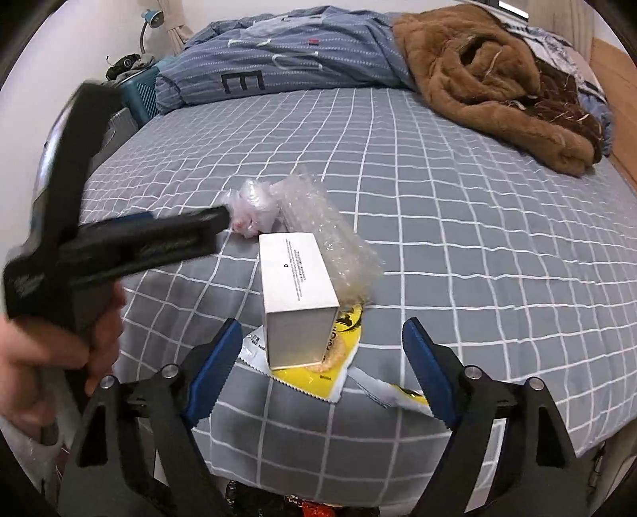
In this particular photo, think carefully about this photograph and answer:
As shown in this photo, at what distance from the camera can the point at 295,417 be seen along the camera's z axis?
0.15 m

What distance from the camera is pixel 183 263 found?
0.850 feet

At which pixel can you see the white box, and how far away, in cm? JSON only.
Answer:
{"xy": [297, 290], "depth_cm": 13.3}

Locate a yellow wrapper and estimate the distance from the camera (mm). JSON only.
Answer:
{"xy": [339, 358], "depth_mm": 169}

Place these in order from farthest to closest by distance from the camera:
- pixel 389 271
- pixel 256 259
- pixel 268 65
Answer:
pixel 268 65
pixel 256 259
pixel 389 271

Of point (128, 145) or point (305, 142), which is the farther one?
point (128, 145)

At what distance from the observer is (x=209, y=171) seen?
14.69 inches

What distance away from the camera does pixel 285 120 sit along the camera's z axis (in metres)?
0.49

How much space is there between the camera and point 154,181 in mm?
388

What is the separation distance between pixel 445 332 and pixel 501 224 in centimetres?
17.9

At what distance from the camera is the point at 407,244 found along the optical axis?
247mm

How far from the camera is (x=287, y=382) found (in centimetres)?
16.1

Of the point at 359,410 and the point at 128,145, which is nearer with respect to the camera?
the point at 359,410

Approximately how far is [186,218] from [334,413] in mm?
160

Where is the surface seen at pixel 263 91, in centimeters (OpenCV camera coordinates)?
(-20.3, -55.7, 66.1)

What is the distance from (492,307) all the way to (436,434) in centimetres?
13.0

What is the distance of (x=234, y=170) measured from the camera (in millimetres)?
365

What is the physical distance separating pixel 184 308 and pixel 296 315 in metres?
0.16

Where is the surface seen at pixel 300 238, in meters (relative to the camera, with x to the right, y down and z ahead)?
(-0.017, -0.014, 0.170)
